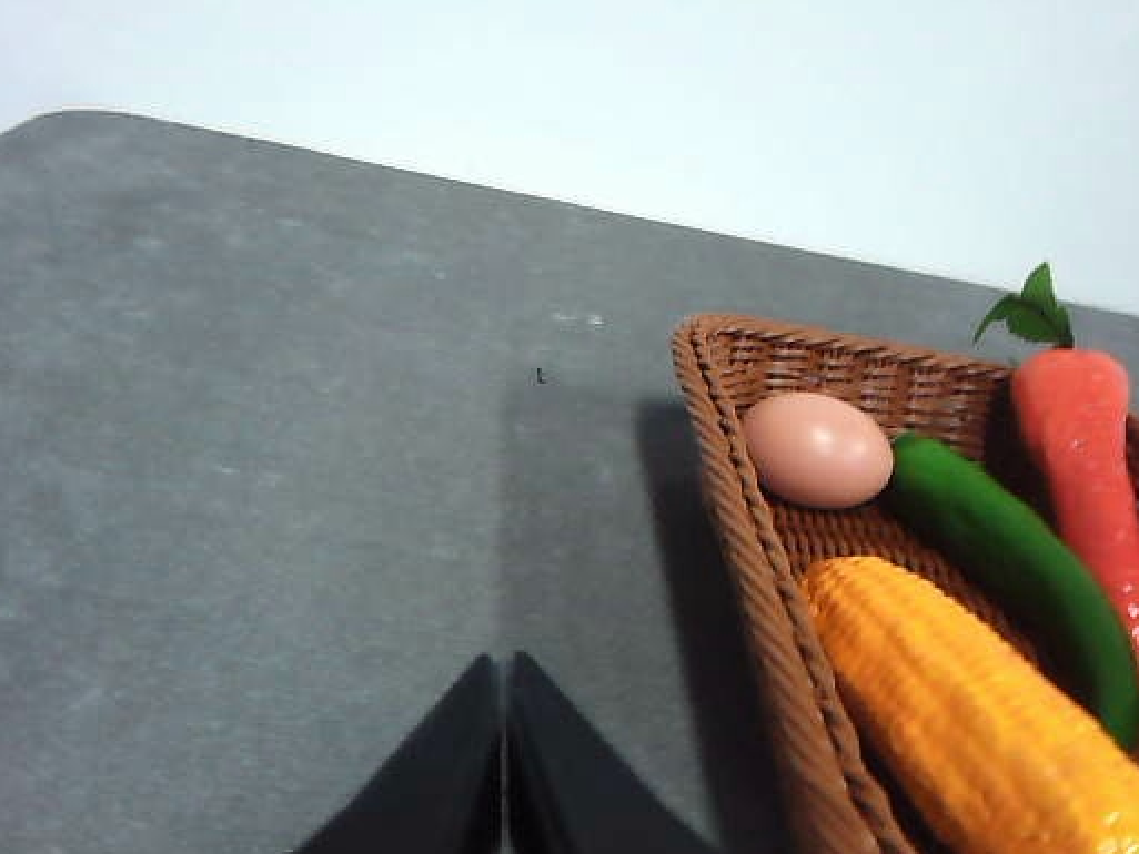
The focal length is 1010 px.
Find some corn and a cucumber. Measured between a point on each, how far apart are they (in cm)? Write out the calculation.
Corn: at (1011, 748), depth ≈ 24.1 cm
Cucumber: at (1011, 560), depth ≈ 35.8 cm
Gap in the image plane ≈ 6.6 cm
Depth gap = 35.8 - 24.1 = 11.7 cm
Total distance = √(gap in the image plane² + depth gap²) = √(6.6² + 11.7²) = 13.4 cm
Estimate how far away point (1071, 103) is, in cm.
69.3
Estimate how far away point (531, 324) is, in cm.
53.5
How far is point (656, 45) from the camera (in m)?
0.68
